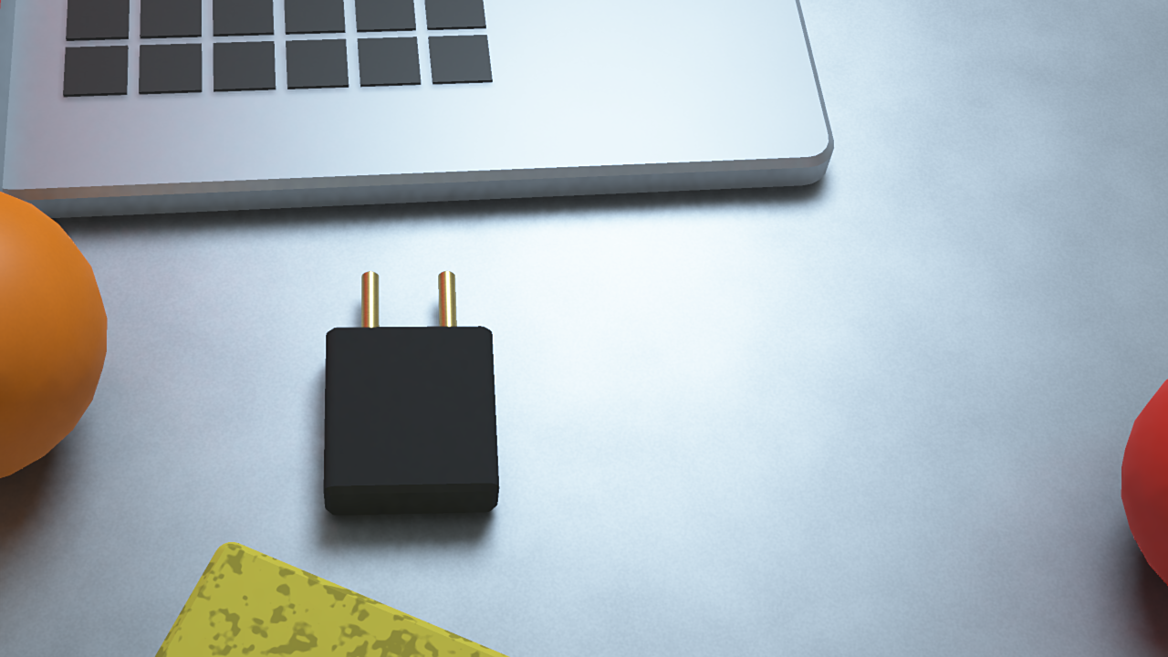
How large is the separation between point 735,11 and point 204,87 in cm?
14.7

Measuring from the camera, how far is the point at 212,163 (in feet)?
1.424

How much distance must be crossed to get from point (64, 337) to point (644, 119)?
0.166 meters

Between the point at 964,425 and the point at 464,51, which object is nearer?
the point at 964,425

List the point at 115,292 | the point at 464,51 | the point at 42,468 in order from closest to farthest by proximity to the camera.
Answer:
1. the point at 42,468
2. the point at 115,292
3. the point at 464,51

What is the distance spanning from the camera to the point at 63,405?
369mm

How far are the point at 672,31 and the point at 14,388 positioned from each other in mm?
207

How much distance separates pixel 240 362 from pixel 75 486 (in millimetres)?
49

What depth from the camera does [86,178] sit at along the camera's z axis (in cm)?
42.8

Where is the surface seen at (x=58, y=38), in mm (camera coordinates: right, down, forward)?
(-138, -76, 451)

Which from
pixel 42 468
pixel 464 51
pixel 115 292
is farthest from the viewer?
pixel 464 51

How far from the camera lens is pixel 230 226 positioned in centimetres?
43.9

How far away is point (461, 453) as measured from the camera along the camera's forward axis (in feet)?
1.295

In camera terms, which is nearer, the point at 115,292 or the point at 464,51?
the point at 115,292

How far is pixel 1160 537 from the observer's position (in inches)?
14.95

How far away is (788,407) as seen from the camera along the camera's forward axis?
0.425 metres

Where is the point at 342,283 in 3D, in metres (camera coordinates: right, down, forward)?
(-0.061, -0.011, 0.433)

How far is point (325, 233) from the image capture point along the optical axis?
1.445ft

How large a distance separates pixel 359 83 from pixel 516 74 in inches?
1.64

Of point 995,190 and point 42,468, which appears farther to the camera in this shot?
point 995,190

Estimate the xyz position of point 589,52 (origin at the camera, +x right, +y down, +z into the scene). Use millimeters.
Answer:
(1, -75, 465)

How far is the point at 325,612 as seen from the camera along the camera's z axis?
344mm

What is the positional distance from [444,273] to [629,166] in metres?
0.058
